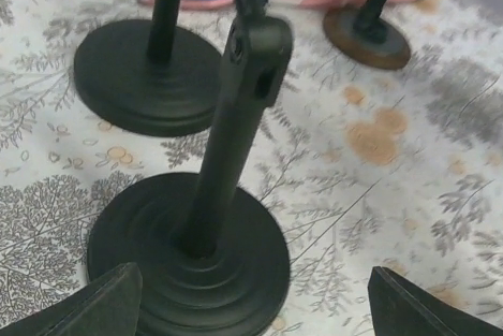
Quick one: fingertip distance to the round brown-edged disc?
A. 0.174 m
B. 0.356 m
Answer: B
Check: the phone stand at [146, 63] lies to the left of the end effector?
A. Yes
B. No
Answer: A
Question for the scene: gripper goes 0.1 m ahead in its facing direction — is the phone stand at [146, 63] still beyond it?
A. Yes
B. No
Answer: A
